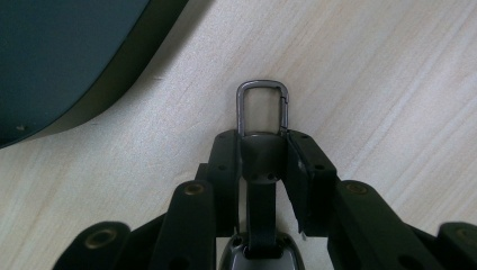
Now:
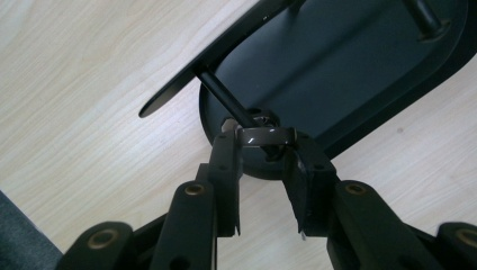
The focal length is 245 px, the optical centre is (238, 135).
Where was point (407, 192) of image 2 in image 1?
[420, 81]
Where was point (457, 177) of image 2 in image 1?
out of view
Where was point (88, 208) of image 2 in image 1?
out of view
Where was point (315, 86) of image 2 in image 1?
out of view
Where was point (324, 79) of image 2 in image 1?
out of view
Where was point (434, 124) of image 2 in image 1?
out of view
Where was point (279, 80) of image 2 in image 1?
out of view
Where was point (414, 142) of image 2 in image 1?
out of view
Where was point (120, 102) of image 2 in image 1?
out of view
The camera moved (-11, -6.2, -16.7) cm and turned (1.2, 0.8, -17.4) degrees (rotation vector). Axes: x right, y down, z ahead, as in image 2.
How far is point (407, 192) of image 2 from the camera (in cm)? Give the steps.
Match in image 1: (420, 81)
Lens distortion: small
With the camera's turn undone = (420, 81) rotated by (-1.2, -0.8, 17.4) degrees = (421, 142)
Parallax in y = 142 - 192 = -50 px
Pixels from centre = 142 - 135 = 7 px
Depth = (focal length * move down - pixels from centre * move ahead) / parallax = (245 * (-6.2) - 7 * (-16.7)) / (-50) = (-1519 - (-116.9)) / (-50) = -1402.1 / (-50) = 28.0 cm
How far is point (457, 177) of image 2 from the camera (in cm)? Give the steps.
Match in image 1: out of view, so can't triangulate
Depth: about 27.0 cm
